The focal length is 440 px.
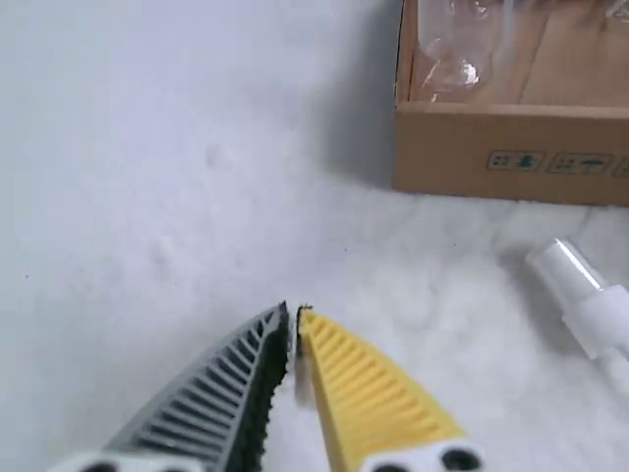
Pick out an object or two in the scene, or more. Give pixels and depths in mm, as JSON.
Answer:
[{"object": "box", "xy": [511, 147], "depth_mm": 149}]

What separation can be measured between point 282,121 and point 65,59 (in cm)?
15.5

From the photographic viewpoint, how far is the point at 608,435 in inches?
5.51

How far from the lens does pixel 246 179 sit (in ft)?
0.684

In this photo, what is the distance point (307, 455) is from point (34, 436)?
0.110 meters

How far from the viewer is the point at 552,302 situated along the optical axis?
161 millimetres

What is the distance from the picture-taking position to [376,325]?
16.8cm

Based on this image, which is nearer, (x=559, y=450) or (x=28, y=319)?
(x=559, y=450)

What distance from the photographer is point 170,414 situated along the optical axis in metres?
0.089

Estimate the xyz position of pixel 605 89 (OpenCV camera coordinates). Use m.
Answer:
(0.127, -0.065, 0.195)

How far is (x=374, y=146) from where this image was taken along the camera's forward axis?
0.667 feet

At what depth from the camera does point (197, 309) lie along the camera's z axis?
0.605 ft

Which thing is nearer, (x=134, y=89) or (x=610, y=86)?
(x=610, y=86)

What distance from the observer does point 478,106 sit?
0.140 meters

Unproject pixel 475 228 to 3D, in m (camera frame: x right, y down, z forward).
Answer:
(0.064, -0.004, 0.177)

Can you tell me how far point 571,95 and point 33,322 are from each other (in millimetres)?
257

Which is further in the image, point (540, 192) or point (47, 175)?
point (47, 175)

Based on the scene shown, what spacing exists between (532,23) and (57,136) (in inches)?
9.92
